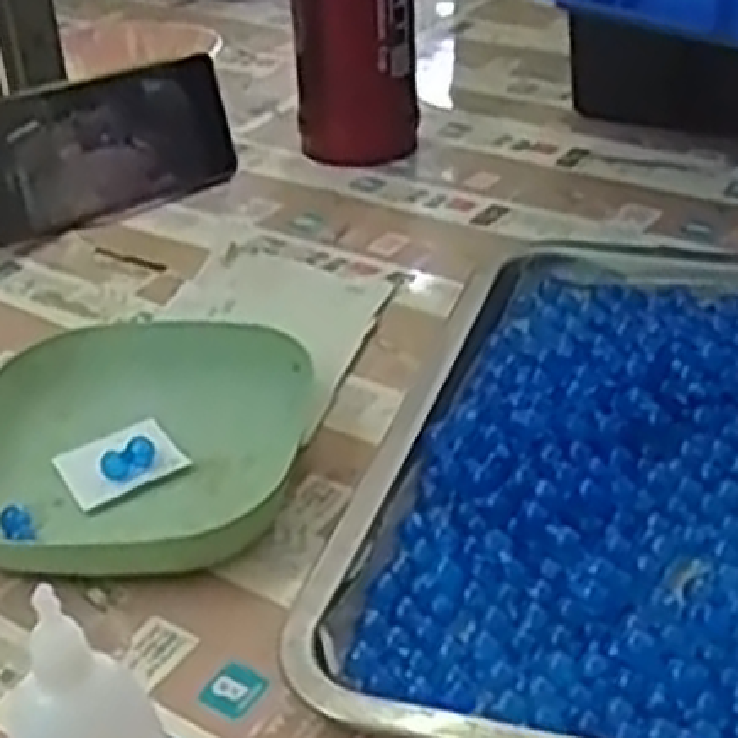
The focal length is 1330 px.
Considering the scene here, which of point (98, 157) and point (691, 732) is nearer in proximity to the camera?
point (691, 732)

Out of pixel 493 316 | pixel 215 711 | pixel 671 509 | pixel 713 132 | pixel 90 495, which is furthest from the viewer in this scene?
pixel 713 132

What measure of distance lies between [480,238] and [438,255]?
0.104ft

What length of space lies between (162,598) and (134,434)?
0.092 meters

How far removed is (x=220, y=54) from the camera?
0.967 metres

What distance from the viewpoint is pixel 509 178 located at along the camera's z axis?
777 mm

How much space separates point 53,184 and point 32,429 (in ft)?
0.668

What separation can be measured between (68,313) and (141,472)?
14.4cm

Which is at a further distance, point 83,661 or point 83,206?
point 83,206

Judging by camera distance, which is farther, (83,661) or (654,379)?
(654,379)

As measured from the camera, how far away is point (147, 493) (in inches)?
21.47

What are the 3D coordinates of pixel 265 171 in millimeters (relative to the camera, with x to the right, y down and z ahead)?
(-62, -119, 799)

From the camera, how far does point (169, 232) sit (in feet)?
2.407

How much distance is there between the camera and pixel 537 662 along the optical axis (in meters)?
0.444

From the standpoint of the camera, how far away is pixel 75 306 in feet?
2.197

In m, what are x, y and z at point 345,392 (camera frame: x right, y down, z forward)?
(-0.011, 0.011, 0.599)

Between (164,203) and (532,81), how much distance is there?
0.289 m

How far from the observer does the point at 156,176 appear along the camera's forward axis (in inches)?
29.87

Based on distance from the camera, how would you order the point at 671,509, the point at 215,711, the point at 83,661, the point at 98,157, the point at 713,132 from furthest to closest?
the point at 713,132 → the point at 98,157 → the point at 671,509 → the point at 215,711 → the point at 83,661

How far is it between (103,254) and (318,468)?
22.4 cm

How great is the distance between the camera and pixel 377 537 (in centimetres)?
48.7

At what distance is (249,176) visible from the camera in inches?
31.11

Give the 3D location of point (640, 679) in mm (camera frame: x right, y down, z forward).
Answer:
(87, 99, 431)
